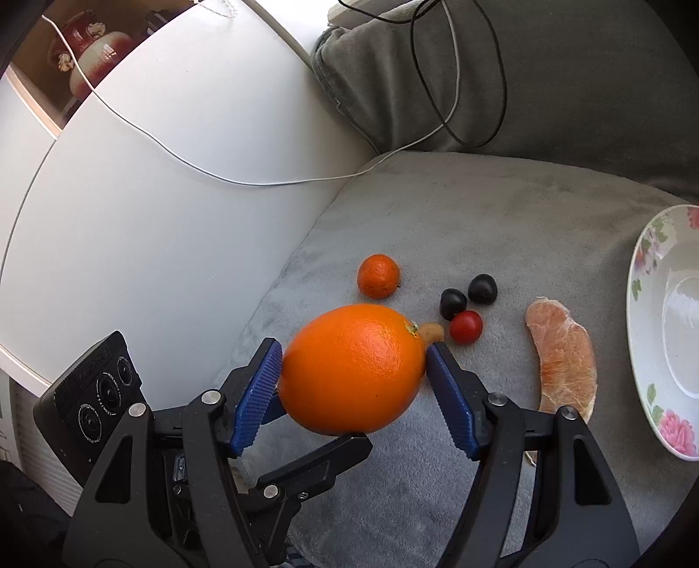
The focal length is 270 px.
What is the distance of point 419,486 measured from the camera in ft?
0.47

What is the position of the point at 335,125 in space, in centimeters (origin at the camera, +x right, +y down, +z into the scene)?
(-2.4, -23.5, 37.4)

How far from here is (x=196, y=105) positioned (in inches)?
9.61

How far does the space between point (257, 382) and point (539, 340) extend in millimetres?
171

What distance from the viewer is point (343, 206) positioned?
14.98 inches

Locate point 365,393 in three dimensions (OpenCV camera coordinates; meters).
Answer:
(0.005, 0.045, 0.097)

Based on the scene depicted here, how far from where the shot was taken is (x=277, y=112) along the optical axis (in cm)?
31.5

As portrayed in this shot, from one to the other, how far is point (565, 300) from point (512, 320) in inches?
1.85

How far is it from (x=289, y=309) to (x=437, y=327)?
7.70 inches

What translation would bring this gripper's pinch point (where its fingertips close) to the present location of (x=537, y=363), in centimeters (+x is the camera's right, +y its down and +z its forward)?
(12.9, 2.5, 1.9)

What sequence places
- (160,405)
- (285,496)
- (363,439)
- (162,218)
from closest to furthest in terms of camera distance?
(285,496) < (363,439) < (162,218) < (160,405)

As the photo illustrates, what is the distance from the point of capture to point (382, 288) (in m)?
0.25

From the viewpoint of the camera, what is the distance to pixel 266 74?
28.2cm

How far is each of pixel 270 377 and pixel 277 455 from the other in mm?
188

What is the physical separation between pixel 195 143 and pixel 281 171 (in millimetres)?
128

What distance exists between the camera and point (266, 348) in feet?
0.35

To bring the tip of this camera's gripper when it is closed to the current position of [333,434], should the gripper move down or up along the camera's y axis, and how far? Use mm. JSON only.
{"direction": "down", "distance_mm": 34}

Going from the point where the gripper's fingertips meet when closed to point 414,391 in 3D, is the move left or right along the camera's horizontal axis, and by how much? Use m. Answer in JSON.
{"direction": "right", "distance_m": 0.026}

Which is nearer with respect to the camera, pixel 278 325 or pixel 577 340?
pixel 577 340

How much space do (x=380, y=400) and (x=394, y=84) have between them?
13.22 inches

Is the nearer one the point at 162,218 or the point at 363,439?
the point at 363,439

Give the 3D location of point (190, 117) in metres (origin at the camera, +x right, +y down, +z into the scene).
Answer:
(-0.197, -0.195, 0.246)

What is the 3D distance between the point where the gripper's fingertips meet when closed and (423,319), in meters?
0.11

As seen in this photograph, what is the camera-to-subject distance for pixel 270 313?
0.35m

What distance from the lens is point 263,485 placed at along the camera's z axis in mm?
86

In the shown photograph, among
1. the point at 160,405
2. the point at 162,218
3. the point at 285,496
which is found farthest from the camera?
the point at 160,405

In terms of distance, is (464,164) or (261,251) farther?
(261,251)
